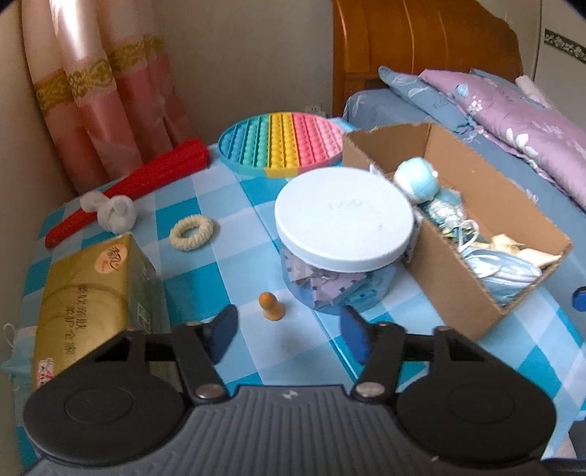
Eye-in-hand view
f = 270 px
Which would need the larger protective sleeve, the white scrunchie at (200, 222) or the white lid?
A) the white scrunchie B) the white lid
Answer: B
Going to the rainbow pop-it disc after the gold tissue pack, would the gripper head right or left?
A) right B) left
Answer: A
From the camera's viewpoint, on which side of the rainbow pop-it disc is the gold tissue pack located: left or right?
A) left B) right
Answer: A
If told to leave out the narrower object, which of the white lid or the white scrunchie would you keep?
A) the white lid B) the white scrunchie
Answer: A
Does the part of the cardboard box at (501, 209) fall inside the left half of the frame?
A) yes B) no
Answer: B
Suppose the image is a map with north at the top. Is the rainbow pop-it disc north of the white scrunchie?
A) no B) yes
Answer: B
